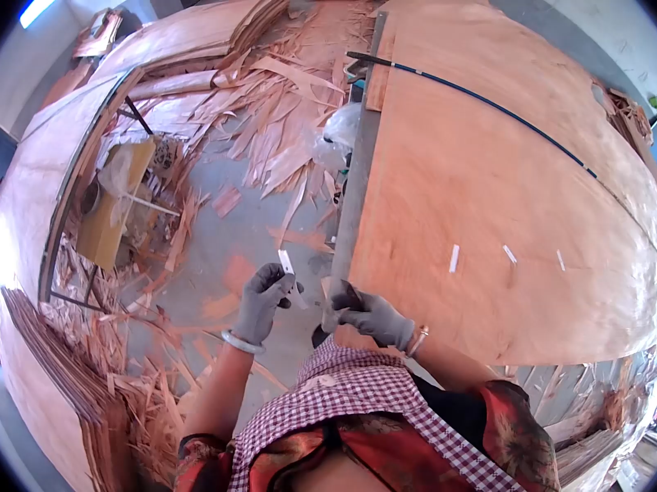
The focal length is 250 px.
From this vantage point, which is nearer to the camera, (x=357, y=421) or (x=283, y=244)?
(x=357, y=421)

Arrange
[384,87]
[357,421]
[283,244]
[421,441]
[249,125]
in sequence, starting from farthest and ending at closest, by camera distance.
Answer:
[249,125], [283,244], [384,87], [357,421], [421,441]

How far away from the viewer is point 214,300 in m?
1.291

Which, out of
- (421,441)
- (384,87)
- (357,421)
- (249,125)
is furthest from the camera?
(249,125)

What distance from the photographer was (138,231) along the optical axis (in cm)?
98.0

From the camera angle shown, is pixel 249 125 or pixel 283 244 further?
pixel 249 125

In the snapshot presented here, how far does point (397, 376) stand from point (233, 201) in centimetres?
137.9

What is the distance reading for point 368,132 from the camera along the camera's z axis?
1.924 feet

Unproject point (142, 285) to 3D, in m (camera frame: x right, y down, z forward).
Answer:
(-1.227, 0.253, 1.329)

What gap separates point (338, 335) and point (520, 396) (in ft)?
1.183

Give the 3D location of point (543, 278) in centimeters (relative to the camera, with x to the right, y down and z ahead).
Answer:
(56.2, 8.4, 48.4)

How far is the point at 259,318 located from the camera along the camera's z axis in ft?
1.138

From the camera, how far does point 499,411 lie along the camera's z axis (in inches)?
6.60

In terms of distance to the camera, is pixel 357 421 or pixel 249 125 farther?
pixel 249 125

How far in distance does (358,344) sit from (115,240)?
1.053m

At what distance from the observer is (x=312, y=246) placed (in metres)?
1.334

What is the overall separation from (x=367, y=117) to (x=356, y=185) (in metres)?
0.213

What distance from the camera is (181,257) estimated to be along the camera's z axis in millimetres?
1365

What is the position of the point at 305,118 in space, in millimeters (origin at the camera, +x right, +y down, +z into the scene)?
(-156, -850, 1535)

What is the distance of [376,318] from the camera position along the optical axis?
375 mm

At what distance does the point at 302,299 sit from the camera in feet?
4.176

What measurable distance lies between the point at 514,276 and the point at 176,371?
5.503 feet

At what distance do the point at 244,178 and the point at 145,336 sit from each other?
48.48 inches
